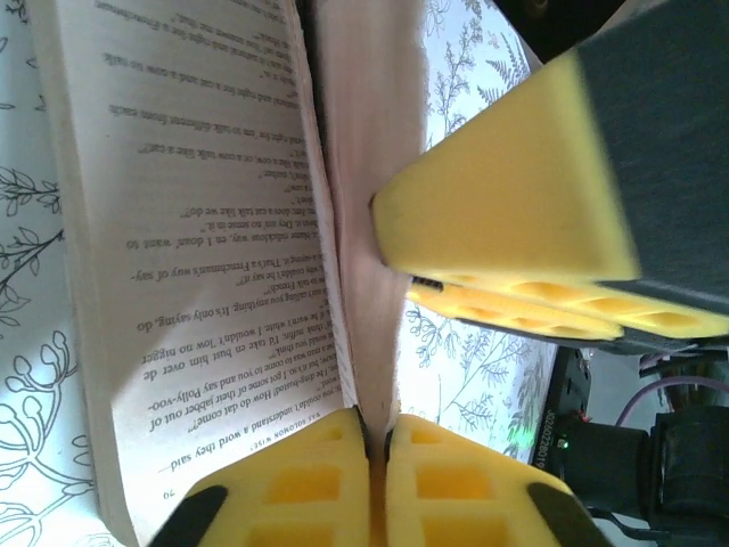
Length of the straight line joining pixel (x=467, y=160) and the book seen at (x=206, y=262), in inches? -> about 4.0 inches
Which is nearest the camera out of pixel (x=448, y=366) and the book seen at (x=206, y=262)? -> the book seen at (x=206, y=262)
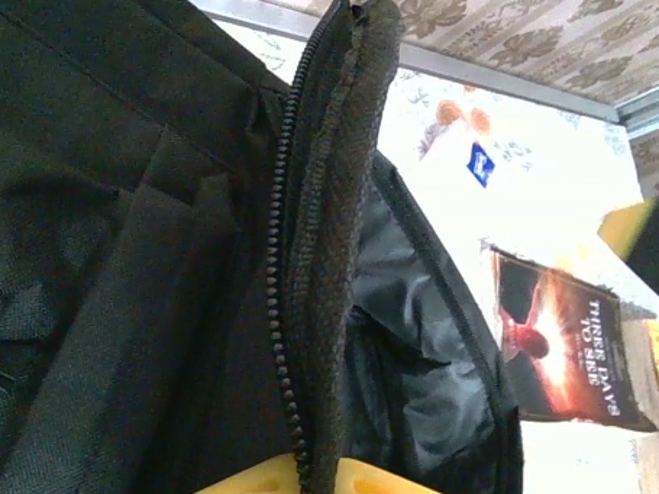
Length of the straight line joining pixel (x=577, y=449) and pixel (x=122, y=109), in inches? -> about 18.3 inches
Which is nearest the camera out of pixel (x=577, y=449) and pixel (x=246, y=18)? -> pixel (x=246, y=18)
